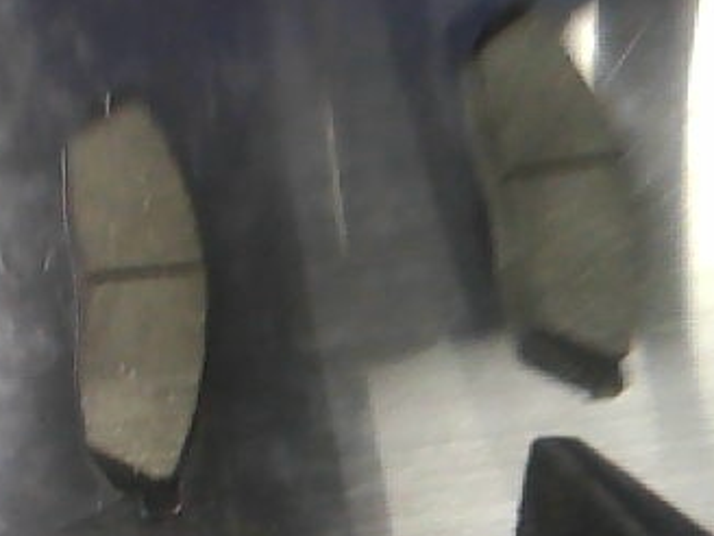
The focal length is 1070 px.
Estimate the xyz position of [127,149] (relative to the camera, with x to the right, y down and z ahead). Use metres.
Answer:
(-0.062, -0.032, 0.284)

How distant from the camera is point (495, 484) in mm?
281

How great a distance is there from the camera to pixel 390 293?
291mm

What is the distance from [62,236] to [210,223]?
4.0 cm

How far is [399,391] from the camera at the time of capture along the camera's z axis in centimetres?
28.4

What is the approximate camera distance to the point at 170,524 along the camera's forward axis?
266mm

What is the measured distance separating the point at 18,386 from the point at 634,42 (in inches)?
7.83

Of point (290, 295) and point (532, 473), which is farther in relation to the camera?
point (290, 295)

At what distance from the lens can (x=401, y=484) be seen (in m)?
0.277

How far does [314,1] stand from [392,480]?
5.41 inches

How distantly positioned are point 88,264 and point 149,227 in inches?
0.74

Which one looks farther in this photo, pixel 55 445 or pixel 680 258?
pixel 680 258

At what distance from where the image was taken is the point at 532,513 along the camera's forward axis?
116mm

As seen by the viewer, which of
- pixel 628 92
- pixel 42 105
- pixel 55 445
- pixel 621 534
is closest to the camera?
pixel 621 534

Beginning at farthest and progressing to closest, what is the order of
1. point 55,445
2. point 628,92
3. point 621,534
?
point 628,92, point 55,445, point 621,534

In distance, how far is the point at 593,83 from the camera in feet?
1.006

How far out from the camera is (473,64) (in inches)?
12.19

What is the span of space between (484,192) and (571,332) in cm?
4.5

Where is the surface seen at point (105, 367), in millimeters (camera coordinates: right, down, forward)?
(-63, 25, 266)

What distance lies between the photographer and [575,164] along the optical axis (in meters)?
0.300

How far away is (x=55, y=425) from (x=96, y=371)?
1.8cm

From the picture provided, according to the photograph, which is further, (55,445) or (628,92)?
(628,92)

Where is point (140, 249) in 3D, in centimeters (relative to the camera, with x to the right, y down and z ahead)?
(-5.7, -0.5, 27.6)
